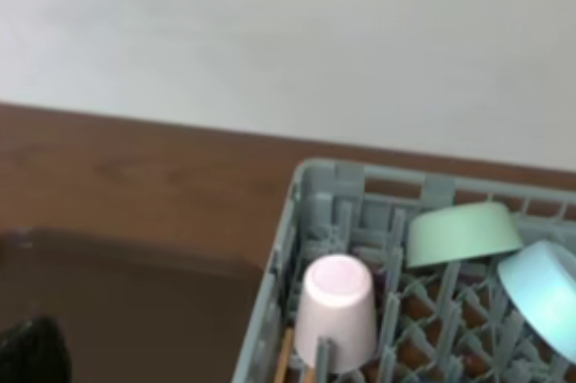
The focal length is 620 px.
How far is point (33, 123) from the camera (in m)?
0.813
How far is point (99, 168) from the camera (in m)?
0.754
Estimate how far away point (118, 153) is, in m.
0.780
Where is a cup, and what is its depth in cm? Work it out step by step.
Location: (337, 314)
Edges: (336, 255), (336, 372)
Span in pixels = 372 - 255 = 117 px
Real span ≈ 10.1 cm
Depth = focal length * real span / span in pixels = 620 * 10.1 / 117 = 53.5 cm
